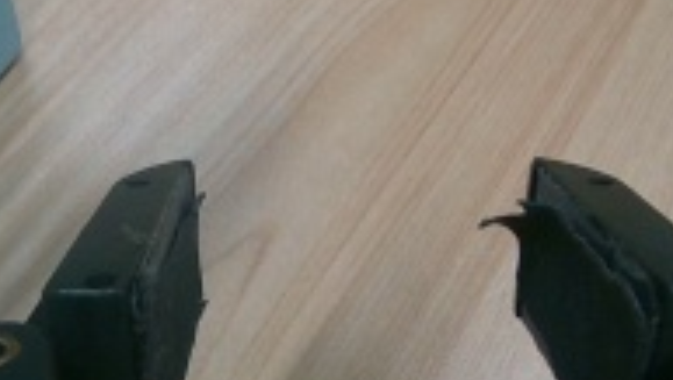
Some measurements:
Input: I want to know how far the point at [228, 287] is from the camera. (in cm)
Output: 14.1 cm.
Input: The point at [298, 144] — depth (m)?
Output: 0.159 m.
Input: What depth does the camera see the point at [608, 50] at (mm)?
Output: 186 mm.
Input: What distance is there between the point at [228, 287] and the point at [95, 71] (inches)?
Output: 2.2 in.
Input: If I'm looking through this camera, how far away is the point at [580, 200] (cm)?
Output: 9.6 cm.
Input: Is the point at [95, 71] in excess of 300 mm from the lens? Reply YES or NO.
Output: NO.
